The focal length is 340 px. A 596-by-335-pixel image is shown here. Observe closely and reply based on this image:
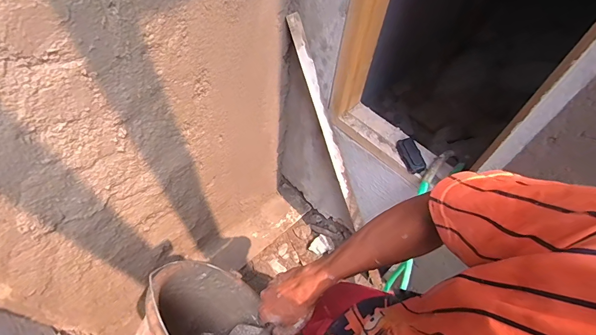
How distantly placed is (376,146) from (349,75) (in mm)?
231

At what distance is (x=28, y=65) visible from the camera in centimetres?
56.0

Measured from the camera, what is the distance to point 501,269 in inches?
9.91

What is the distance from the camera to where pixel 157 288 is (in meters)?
0.45

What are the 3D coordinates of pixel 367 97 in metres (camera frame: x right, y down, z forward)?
(0.411, -0.414, 2.032)

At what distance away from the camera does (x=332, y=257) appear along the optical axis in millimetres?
487

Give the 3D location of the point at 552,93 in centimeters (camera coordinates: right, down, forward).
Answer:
(43.8, -12.7, 59.2)

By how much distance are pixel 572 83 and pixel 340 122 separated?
0.63 meters

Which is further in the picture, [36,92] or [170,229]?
[170,229]

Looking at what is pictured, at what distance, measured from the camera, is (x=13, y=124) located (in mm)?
597

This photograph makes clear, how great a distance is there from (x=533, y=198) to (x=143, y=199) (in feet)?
3.06

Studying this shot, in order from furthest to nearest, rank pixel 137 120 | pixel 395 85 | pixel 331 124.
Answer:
pixel 395 85, pixel 331 124, pixel 137 120

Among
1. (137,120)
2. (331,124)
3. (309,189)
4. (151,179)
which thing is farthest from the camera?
(309,189)

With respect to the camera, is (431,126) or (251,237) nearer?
(251,237)

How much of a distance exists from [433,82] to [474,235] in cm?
187.0

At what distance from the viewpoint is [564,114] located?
0.60 m

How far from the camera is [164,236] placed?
1.20 metres

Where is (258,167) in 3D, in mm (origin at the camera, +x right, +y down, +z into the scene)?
(-166, 1, 1453)

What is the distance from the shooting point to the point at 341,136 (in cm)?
114.5

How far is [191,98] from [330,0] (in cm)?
42.5

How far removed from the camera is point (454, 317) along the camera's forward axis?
0.881 ft

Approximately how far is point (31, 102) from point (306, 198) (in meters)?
1.20
